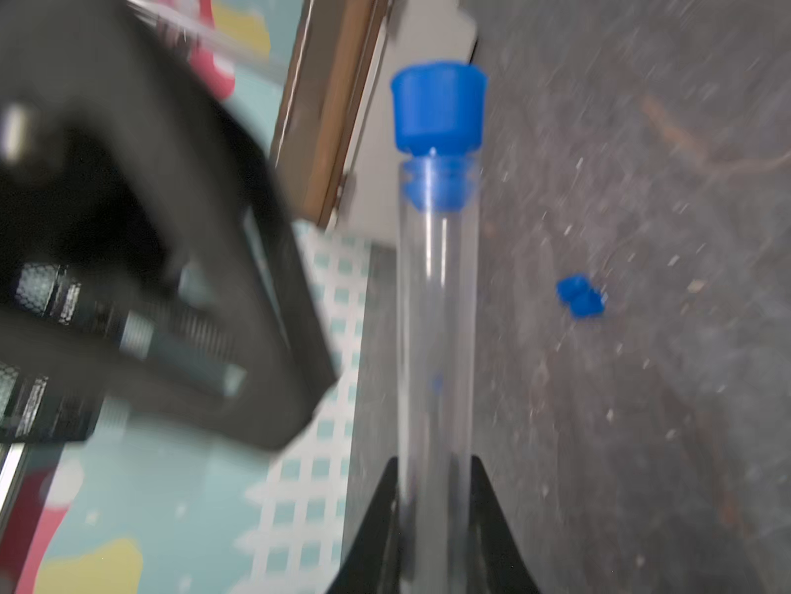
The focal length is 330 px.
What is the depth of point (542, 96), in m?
0.327
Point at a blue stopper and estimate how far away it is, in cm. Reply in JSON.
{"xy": [438, 91], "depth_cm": 5.7}
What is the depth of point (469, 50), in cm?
45.7
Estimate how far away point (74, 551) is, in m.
0.421
